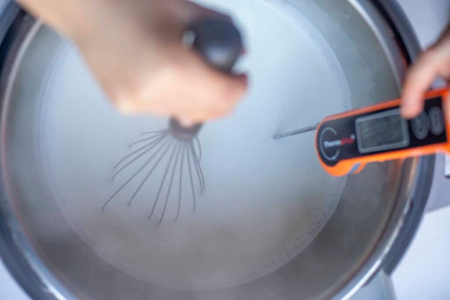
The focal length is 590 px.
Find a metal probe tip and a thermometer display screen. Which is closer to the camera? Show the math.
Metal probe tip: at (295, 132), depth: about 52.0 cm
Thermometer display screen: at (382, 132), depth: about 40.5 cm
Depths: 40.5 < 52.0
Closer: thermometer display screen
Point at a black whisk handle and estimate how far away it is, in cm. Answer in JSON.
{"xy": [217, 41], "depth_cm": 32.5}
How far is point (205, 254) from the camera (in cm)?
50.5
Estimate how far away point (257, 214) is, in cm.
52.1
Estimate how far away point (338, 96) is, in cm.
52.2
